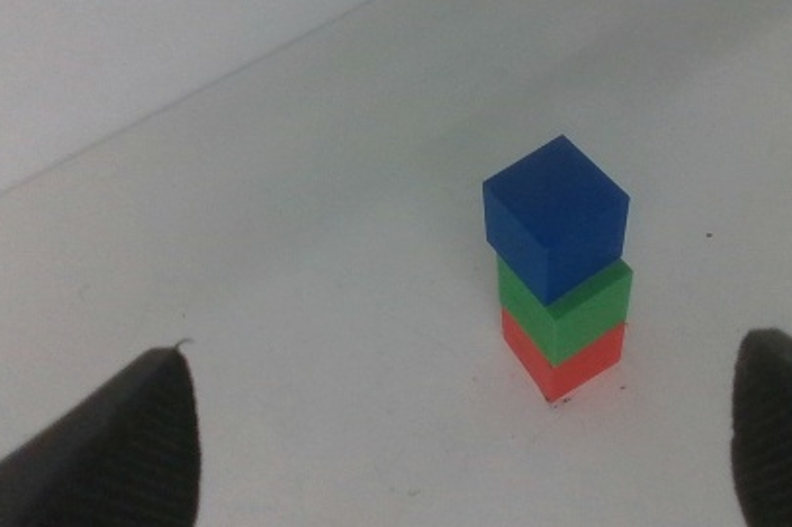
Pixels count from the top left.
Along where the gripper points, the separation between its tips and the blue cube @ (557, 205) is 28 centimeters.
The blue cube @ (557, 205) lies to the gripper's right.
